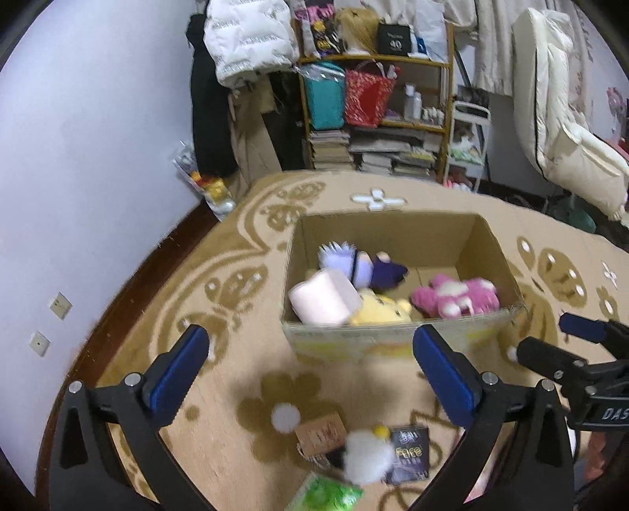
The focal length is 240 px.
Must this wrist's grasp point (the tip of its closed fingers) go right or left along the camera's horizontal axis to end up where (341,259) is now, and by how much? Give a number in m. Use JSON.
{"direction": "right", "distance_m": 0.035}

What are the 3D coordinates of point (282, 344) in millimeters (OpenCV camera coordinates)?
(-36, 111, 290)

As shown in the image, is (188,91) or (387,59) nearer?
(387,59)

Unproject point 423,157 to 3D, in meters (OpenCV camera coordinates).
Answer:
(0.548, -0.485, 1.028)

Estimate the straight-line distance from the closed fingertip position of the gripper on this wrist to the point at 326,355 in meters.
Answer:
0.13

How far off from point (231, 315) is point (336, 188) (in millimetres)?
364

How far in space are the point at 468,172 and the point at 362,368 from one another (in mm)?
1334

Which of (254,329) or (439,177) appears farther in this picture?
(439,177)

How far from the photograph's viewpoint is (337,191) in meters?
0.53

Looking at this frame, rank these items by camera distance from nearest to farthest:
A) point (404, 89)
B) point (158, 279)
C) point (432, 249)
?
1. point (432, 249)
2. point (404, 89)
3. point (158, 279)

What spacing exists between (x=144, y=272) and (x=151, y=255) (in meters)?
0.09

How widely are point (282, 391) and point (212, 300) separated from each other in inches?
7.28

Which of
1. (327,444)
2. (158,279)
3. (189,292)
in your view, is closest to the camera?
(327,444)

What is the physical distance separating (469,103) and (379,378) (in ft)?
3.68

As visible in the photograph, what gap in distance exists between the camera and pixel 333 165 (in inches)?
45.50

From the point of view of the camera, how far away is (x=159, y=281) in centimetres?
105.0

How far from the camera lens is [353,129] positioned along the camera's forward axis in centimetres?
106.4

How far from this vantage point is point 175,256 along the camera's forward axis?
1.14m

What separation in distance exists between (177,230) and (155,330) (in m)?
0.97

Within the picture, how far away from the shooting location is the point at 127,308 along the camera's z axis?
0.87m

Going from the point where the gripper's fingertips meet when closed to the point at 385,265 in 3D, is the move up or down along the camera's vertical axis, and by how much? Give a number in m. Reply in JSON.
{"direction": "up", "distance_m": 0.024}

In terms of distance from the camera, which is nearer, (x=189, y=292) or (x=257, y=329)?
(x=257, y=329)

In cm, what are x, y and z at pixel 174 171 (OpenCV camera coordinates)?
(-68.0, -42.4, 101.6)

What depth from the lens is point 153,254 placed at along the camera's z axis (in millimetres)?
1012

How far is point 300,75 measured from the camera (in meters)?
0.83

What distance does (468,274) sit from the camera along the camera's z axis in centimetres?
29.2

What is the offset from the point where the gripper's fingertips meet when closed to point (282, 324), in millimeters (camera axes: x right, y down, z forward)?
(-23, 20, 62)
